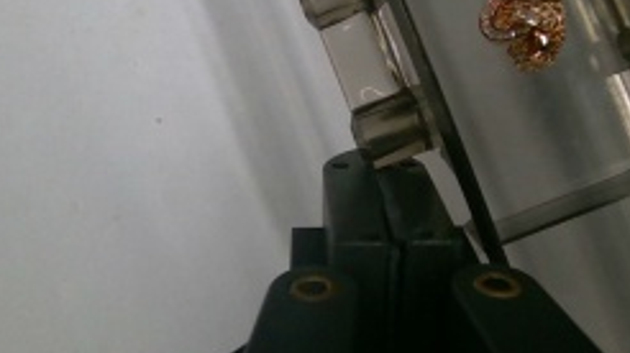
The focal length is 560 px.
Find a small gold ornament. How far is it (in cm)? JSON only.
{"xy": [523, 16], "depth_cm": 10.3}
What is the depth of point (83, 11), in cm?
13.8
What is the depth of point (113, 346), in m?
0.135
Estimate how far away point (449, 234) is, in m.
0.078
